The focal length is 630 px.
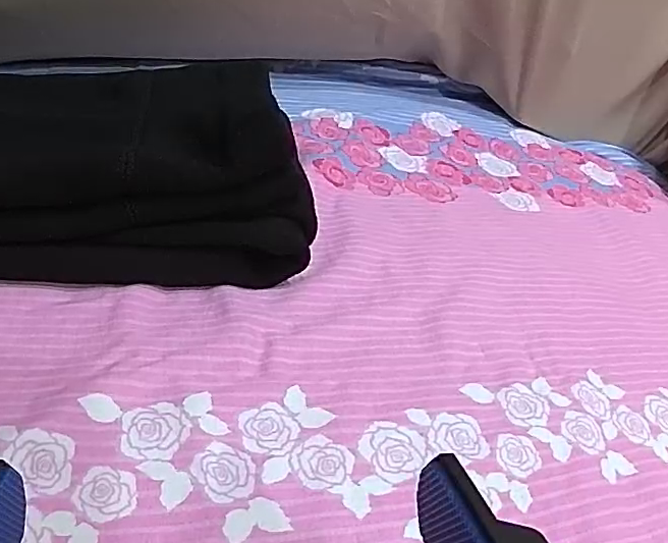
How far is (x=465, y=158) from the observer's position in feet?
1.50

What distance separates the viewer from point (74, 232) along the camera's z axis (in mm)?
242

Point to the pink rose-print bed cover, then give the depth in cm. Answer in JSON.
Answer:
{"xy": [322, 357], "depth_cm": 24.0}

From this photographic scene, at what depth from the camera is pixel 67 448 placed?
16.9 cm

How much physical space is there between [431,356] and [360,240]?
0.290ft

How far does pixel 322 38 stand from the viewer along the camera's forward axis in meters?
0.49

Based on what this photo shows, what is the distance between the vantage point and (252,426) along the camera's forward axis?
200 mm

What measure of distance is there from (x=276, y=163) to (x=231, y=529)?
17.9 cm

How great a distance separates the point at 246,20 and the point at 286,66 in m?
0.07

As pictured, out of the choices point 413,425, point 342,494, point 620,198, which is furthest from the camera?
point 620,198

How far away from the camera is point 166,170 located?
26.0 centimetres

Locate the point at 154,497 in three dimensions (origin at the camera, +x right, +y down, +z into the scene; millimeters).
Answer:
(-50, 64, 165)

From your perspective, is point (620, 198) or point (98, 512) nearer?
point (98, 512)

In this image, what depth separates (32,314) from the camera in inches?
8.48

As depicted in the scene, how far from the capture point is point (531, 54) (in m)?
0.49

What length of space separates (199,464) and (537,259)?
24.3 cm

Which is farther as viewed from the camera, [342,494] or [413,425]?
[413,425]

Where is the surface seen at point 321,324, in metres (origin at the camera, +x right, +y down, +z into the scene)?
(-0.005, 0.022, 0.258)
